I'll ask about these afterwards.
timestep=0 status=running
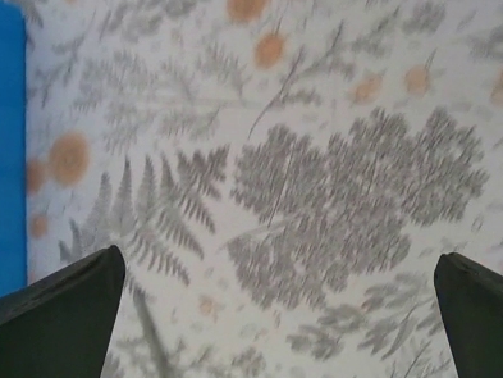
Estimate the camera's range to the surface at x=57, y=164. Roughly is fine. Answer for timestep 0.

15 inches

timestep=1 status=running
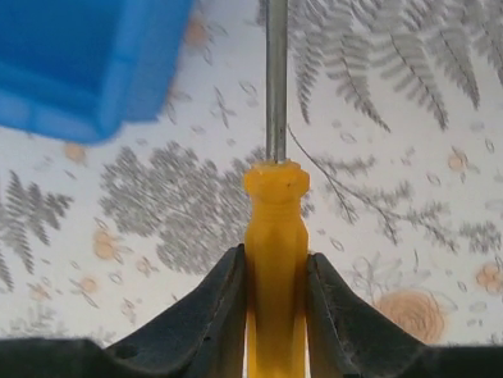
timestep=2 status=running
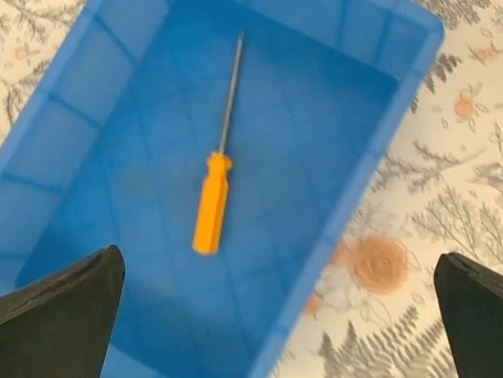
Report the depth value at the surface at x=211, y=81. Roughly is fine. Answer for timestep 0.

13 inches

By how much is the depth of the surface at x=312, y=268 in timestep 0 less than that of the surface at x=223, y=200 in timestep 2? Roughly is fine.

3 inches

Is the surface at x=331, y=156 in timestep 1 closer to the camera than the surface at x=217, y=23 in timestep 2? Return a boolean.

True

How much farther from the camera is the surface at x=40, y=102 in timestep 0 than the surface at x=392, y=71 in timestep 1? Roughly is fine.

6 inches

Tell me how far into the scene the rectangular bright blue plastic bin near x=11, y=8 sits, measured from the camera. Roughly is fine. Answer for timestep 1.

11 inches

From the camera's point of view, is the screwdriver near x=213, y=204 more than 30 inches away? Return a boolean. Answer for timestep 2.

False

